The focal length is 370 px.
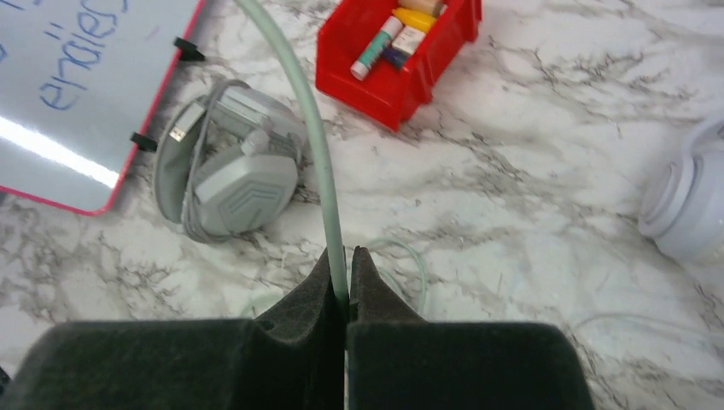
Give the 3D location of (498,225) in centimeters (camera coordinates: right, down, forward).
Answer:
(12.7, 1.7, 35.2)

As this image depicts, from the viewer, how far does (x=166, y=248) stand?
1.542 feet

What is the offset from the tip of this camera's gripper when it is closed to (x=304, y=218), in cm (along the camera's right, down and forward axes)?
(-6.2, -0.6, 27.0)

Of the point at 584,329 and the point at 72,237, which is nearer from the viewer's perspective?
the point at 584,329

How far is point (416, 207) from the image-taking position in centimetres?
38.2

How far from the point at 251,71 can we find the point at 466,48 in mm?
289

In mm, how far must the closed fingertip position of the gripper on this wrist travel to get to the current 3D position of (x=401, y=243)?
230

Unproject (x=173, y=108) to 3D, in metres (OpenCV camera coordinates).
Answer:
(-0.280, -0.145, 0.542)

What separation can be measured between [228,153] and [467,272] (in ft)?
0.832

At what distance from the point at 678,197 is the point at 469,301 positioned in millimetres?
175

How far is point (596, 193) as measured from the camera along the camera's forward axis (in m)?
0.333

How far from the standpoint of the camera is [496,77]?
0.397 meters

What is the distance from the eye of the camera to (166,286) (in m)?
0.452

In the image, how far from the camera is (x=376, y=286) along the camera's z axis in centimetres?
9.9

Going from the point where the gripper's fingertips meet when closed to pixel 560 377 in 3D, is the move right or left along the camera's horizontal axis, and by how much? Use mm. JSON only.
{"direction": "right", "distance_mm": 21}

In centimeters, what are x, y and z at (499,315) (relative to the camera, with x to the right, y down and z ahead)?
(12.1, 9.6, 32.8)

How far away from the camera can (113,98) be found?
1.626ft

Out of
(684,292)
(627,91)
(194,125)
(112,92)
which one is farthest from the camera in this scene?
(112,92)

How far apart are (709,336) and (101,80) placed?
2.305 ft

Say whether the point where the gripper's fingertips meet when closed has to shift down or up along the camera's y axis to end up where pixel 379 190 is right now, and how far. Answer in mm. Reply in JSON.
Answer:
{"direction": "up", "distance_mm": 36}

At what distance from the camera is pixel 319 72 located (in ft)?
1.359

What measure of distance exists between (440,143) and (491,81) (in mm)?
87

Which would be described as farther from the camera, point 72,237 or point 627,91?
point 72,237

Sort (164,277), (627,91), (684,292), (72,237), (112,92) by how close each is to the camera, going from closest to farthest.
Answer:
(684,292), (627,91), (164,277), (112,92), (72,237)

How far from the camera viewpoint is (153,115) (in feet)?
1.798

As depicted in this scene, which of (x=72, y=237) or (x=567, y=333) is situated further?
(x=72, y=237)

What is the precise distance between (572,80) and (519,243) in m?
0.176
